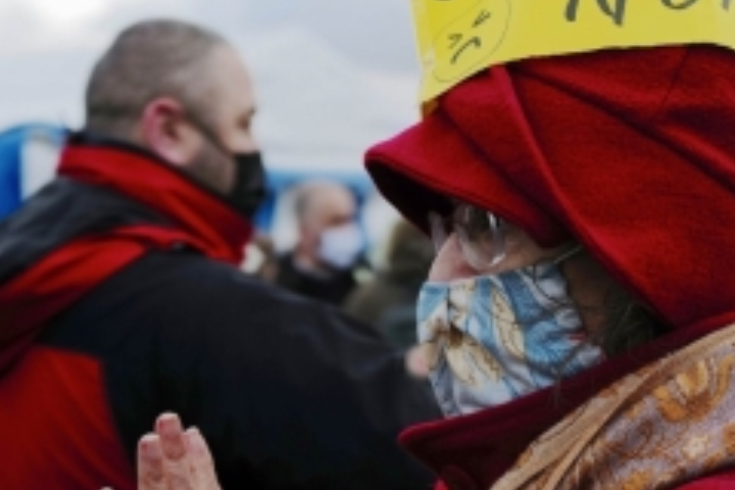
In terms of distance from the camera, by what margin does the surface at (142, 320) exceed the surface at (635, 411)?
0.76 meters
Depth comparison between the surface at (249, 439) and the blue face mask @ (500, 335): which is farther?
the surface at (249, 439)
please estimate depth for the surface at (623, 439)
1.44 meters
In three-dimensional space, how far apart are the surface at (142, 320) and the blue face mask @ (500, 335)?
0.74 meters
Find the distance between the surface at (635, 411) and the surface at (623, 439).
0.02 meters
